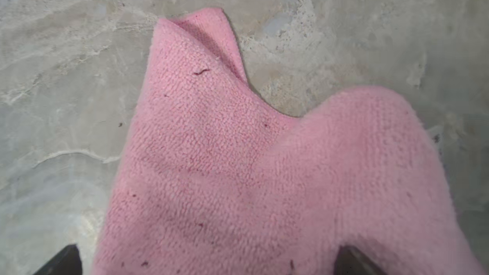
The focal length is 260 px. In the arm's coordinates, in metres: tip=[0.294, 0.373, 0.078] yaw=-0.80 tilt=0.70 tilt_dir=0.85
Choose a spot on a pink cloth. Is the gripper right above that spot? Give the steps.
Pink cloth: pixel (261, 193)
Going straight down, the gripper lands at: (219, 245)
Error right in the picture ≈ 0.020 m
Error up in the picture ≈ 0.020 m
Picture right, in the arm's axes = (cos(yaw), sin(yaw)) = (cos(-0.80), sin(-0.80)) = (0.697, -0.717)
Picture up, in the arm's axes = (-sin(yaw), cos(yaw)) = (0.717, 0.697)
Move = error right * picture right + error up * picture up = 0.020 * (0.697, -0.717) + 0.020 * (0.717, 0.697) = (0.028, 0.000) m
Goal = tip + move = (0.294, 0.373) + (0.028, 0.000) = (0.322, 0.373) m
Distance to move = sqrt(0.028^2 + 0.000^2) = 0.028 m
Lined up (within 0.02 m)? 0.028 >= 0.02, so no
